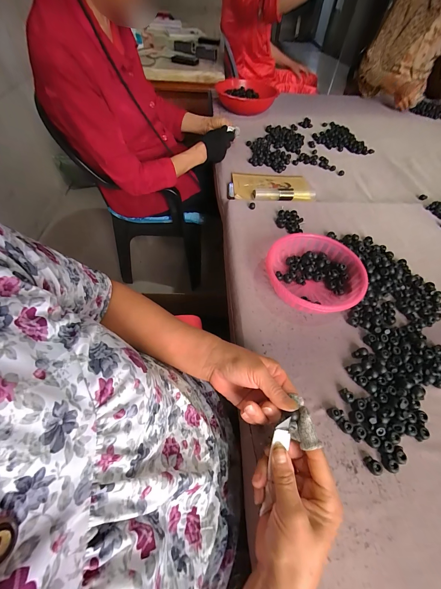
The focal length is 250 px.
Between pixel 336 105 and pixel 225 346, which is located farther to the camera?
pixel 336 105

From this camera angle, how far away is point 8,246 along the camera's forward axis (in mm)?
196

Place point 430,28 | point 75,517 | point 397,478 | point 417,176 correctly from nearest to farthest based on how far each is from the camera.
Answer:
point 75,517
point 397,478
point 417,176
point 430,28

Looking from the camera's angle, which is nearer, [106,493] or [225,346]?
[106,493]

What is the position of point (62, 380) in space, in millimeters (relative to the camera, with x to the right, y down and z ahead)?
(-110, 60, 172)

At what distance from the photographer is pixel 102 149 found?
566mm

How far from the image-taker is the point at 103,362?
196 mm

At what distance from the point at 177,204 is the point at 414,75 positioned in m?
1.320

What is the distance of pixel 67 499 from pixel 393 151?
1085mm

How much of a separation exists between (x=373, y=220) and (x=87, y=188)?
1556mm

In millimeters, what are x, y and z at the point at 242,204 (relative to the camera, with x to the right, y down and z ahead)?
(53, -219, 601)

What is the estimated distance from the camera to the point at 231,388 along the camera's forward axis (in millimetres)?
316

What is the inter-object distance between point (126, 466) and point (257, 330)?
0.271m

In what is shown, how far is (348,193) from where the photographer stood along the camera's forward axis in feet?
2.248

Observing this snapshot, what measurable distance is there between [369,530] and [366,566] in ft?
0.098

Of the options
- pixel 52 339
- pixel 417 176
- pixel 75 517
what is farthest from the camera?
pixel 417 176

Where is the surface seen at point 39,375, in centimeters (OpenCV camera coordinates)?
(-12.0, 5.4, 16.4)

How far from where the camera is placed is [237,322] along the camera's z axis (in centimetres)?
42.7

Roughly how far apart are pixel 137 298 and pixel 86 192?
1493mm

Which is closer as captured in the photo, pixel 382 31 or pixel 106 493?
pixel 106 493

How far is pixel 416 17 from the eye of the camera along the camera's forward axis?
40.33 inches

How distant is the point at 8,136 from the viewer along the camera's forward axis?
1.185 m

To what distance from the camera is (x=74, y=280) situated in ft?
0.893
